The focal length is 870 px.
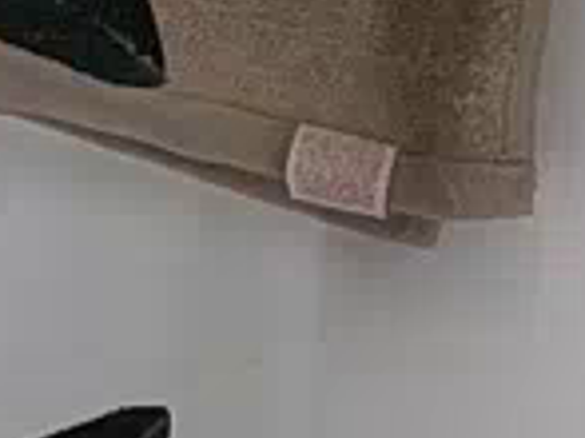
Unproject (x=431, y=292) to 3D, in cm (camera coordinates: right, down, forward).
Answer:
(4.5, 2.3, 27.2)

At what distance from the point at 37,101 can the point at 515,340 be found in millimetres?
157

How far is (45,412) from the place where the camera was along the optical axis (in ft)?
0.914

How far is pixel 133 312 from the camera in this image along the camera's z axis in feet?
0.895

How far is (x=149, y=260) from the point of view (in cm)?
27.0

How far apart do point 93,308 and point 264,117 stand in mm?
78

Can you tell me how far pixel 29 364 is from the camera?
275 millimetres

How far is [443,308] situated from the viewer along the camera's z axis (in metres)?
0.273

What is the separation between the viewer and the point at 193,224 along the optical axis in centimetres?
26.9

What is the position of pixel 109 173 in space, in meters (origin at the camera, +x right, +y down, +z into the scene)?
(-0.051, -0.013, 0.267)

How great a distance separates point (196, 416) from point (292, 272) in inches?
2.12

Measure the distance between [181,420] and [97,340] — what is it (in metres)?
0.035

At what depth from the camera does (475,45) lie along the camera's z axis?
229mm

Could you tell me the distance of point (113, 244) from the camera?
269 mm

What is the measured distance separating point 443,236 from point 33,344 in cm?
12.5

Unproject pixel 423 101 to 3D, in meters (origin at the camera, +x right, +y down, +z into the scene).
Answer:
(0.037, -0.032, 0.238)

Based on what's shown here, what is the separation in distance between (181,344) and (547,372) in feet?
0.385

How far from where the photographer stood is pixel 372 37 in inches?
9.57
